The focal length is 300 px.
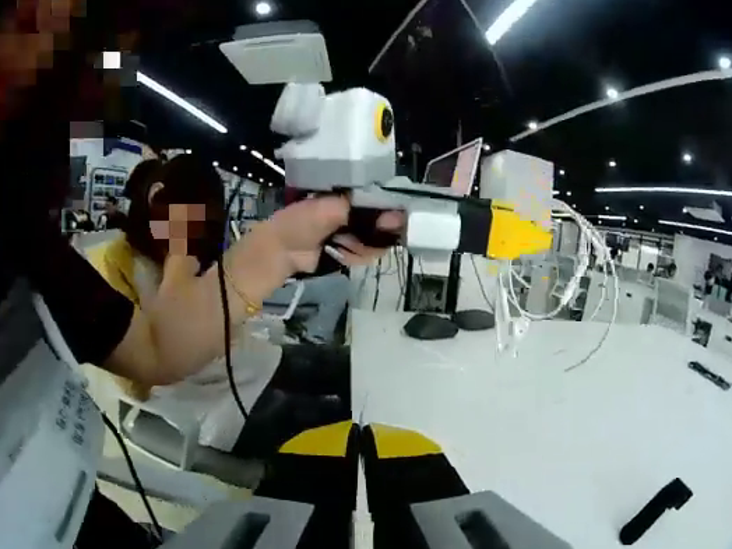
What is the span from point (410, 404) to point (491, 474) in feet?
0.41

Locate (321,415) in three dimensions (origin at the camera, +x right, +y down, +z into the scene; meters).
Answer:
(-0.092, 0.294, 0.563)

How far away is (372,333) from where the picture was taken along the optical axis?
19.74 inches

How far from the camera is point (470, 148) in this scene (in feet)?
2.25

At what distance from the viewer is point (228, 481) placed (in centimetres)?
49.5

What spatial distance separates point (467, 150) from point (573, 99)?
3.32 m

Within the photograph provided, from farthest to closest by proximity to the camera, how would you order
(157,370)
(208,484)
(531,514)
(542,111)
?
(542,111), (208,484), (157,370), (531,514)

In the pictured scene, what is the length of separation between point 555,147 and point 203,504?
18.335ft

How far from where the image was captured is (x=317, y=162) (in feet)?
0.57

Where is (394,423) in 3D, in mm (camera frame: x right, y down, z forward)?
(28, 144, 258)

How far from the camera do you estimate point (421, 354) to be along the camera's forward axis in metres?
0.43

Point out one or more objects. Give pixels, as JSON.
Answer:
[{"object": "black Velcro strap", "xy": [655, 510]}]

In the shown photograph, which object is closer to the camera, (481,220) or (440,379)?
(481,220)

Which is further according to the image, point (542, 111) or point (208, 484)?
point (542, 111)

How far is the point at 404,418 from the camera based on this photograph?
0.27 metres

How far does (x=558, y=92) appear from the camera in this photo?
2.43 meters

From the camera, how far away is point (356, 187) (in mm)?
179

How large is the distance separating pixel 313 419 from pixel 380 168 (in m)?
0.53
